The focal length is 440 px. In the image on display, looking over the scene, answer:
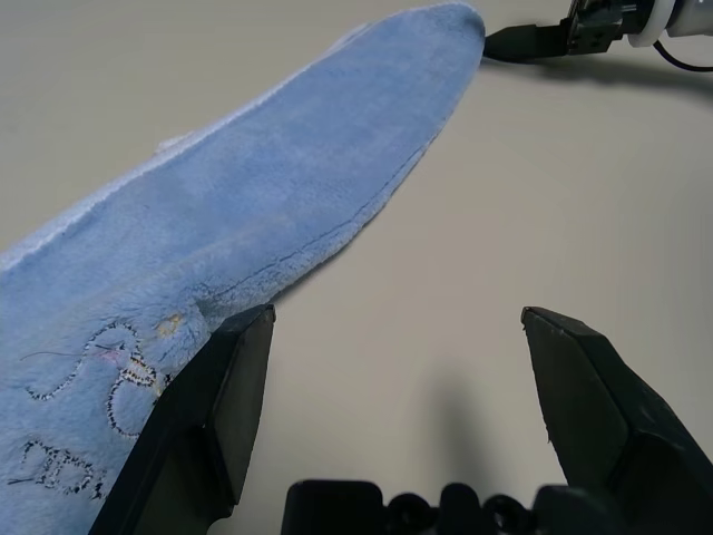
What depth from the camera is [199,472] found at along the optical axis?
7.7cm

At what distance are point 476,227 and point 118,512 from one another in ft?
0.62

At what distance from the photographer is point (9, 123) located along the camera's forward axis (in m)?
0.25

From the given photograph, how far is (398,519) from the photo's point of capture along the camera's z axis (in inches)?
2.53

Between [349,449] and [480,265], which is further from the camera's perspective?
[480,265]

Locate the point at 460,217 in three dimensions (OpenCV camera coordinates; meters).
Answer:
(0.052, -0.027, 0.220)

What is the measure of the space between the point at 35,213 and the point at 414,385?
189 millimetres

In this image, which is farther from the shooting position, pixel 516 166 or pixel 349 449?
pixel 516 166

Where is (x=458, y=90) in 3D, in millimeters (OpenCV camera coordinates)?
(68, -121, 292)

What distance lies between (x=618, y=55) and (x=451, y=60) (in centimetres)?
16.4

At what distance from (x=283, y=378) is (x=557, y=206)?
0.549 ft

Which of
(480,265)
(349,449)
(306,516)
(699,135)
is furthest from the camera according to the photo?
(699,135)

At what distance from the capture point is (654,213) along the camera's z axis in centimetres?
23.3

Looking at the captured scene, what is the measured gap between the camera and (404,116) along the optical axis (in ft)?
0.86

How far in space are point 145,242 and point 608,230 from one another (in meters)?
0.22

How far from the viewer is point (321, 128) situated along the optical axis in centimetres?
24.2

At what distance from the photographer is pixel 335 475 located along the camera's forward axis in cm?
13.9

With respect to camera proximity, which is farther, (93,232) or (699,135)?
(699,135)

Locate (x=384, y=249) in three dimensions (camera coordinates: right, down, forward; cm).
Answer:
(1.3, -1.1, 20.3)

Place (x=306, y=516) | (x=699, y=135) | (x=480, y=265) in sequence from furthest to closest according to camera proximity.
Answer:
1. (x=699, y=135)
2. (x=480, y=265)
3. (x=306, y=516)

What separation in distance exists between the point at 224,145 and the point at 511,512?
20.8cm

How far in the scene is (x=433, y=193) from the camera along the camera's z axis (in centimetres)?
23.1

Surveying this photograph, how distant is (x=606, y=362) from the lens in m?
0.09
